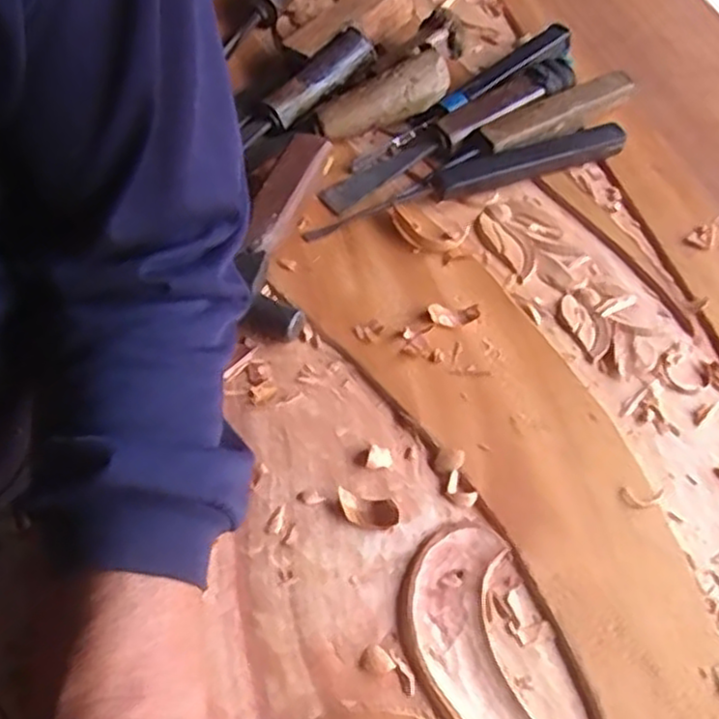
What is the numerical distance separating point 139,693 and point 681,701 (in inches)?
9.35

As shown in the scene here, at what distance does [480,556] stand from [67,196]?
0.842ft

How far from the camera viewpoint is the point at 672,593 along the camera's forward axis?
1.185 feet

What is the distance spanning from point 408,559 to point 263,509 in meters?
0.079

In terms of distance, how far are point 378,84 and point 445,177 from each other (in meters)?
0.090

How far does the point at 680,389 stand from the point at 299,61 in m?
0.360

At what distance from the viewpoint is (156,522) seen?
0.303m

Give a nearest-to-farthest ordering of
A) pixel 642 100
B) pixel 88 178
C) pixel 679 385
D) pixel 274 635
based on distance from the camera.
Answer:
pixel 88 178, pixel 274 635, pixel 679 385, pixel 642 100

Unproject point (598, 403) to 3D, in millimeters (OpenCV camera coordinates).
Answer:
(139, 25, 424)

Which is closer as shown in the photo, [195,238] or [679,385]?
[195,238]

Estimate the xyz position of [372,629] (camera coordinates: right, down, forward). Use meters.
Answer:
(0.006, 0.129, 0.350)

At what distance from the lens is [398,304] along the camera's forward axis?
18.09 inches

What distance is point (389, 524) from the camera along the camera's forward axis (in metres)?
0.374

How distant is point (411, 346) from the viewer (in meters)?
0.439

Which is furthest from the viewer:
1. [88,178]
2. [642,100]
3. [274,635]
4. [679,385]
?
[642,100]

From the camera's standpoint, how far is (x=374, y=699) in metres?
0.334

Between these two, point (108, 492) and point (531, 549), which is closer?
point (108, 492)

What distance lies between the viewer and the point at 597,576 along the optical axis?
0.363 m

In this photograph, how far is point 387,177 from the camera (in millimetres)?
519

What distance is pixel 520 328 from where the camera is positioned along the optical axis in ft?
1.491

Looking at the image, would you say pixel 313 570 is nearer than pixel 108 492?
No

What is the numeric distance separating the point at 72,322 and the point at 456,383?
0.211 m

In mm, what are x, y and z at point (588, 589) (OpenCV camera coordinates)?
(112, 113, 359)
